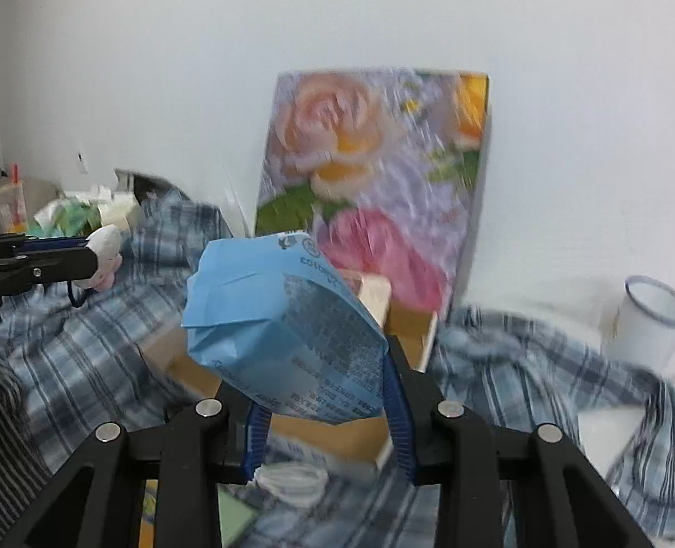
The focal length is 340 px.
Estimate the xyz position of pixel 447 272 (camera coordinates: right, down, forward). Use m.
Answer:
(0.124, -0.001, 0.372)

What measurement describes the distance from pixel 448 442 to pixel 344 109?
413 mm

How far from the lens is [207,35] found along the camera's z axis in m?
0.478

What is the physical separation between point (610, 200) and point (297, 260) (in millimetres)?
452

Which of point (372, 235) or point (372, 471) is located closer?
point (372, 471)

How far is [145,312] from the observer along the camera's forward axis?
39.0cm

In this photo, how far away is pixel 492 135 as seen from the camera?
37.6 centimetres

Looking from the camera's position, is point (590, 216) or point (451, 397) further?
point (590, 216)

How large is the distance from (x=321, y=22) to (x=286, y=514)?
0.570m

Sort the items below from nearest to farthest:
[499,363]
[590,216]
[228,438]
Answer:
[228,438]
[499,363]
[590,216]

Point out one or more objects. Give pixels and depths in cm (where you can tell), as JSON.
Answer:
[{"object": "box", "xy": [342, 432], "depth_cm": 27.0}, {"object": "blue packet", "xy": [281, 323], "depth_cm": 6.7}, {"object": "white enamel mug", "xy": [651, 323]}, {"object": "coiled white cable", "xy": [292, 479]}]

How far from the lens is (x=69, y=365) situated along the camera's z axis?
0.986 ft

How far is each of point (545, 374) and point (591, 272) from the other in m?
0.227

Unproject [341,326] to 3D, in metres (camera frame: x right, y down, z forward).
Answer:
(0.001, 0.013, 0.086)

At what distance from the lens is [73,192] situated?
969mm

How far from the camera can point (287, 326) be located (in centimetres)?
6.9

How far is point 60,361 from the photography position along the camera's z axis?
304mm

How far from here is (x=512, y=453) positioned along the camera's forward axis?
0.065m
